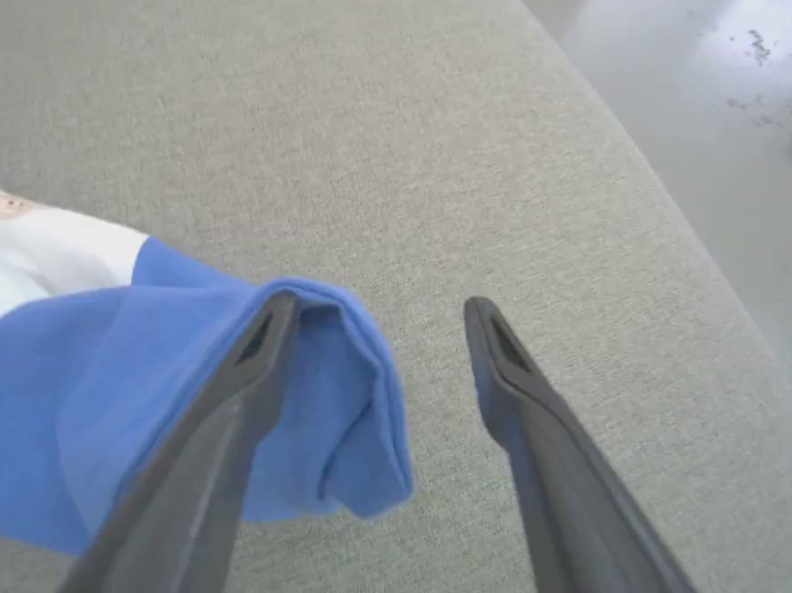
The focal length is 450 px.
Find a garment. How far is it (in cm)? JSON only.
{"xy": [58, 335], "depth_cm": 15.4}
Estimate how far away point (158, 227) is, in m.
0.20
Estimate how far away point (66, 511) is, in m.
0.15
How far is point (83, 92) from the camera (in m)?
0.24
